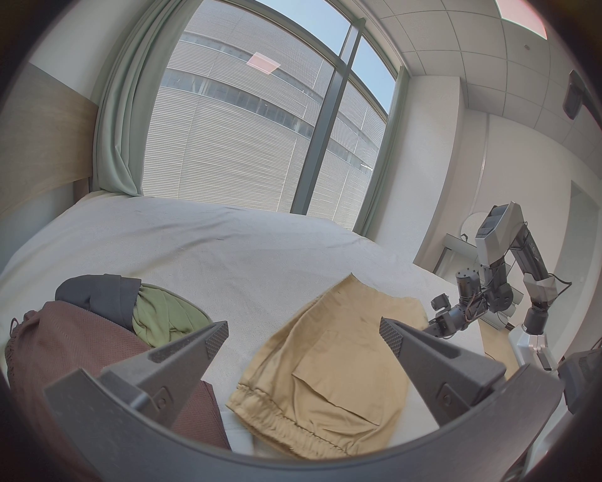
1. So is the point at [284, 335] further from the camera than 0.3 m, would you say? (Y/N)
N.
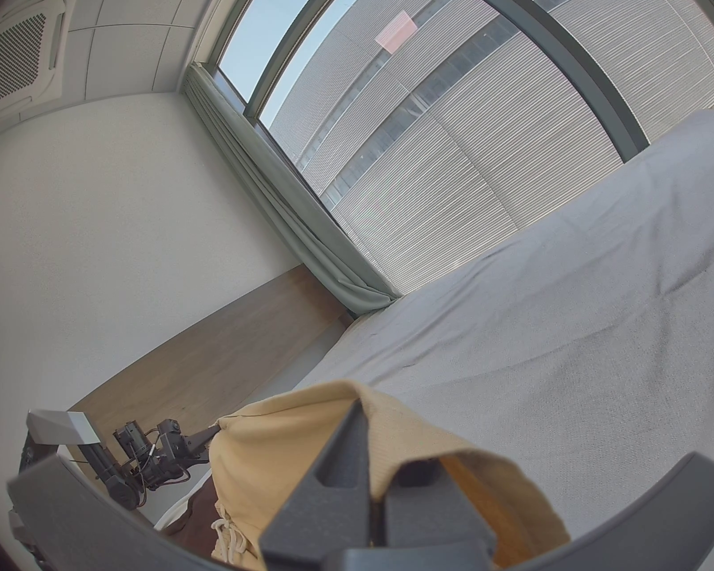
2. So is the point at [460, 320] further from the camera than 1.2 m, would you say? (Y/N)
N.
